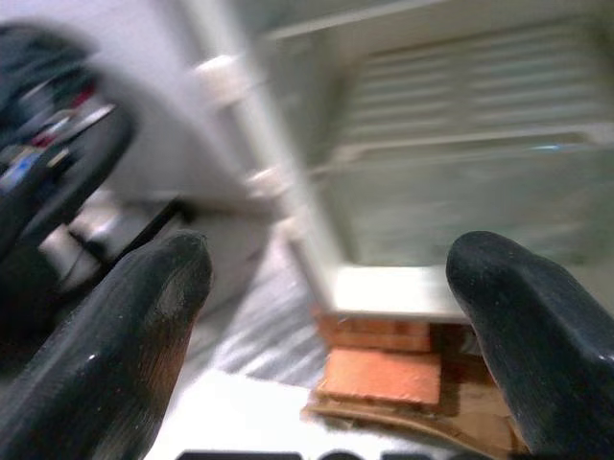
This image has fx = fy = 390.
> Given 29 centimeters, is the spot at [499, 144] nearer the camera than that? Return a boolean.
false
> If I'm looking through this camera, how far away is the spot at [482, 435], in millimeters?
around 668 millimeters
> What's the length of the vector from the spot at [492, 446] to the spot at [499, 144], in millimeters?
around 508 millimeters
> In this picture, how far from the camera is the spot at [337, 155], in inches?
around 20 inches
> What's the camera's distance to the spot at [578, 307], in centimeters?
around 6 centimeters
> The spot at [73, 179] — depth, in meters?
around 0.78 meters
